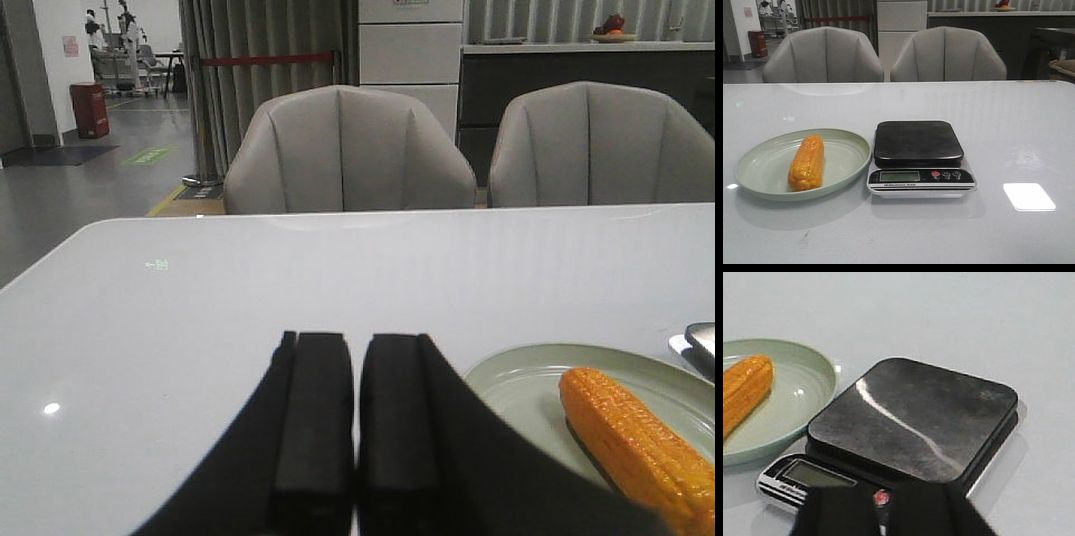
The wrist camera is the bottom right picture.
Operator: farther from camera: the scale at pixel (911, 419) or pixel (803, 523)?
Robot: scale at pixel (911, 419)
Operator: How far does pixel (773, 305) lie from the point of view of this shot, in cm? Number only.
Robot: 76.1
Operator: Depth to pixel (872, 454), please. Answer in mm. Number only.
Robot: 436
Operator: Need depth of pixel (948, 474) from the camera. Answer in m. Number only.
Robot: 0.416
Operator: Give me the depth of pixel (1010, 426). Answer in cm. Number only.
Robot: 47.6
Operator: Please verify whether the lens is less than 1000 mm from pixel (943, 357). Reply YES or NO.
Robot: YES
